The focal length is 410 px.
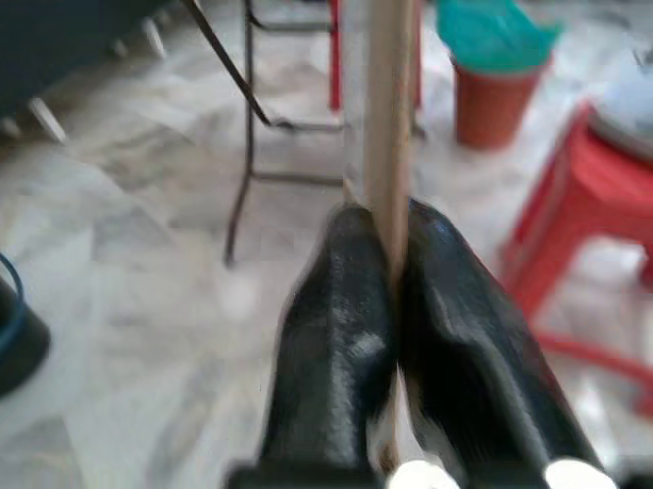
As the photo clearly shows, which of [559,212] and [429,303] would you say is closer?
[429,303]

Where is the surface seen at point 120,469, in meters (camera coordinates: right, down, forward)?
(-0.395, 0.431, 0.784)

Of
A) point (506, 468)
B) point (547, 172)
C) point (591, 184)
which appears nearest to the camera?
point (506, 468)

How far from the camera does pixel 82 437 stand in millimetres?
823

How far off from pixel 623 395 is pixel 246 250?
869 millimetres

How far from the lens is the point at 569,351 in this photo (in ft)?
2.692

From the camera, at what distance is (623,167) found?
0.528m

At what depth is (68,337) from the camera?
0.961 meters

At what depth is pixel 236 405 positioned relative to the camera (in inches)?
32.40

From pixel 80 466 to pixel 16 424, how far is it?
0.184 m

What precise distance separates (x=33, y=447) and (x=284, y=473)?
40.79 inches

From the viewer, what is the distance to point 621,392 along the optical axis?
796 millimetres

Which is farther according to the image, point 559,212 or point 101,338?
point 101,338

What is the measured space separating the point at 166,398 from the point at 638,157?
904mm

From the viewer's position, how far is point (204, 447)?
0.786 m

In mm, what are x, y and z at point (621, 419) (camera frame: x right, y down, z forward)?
(546, 329, 772)

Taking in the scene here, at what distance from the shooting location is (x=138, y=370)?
88.9 centimetres

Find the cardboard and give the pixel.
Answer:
(388, 111)
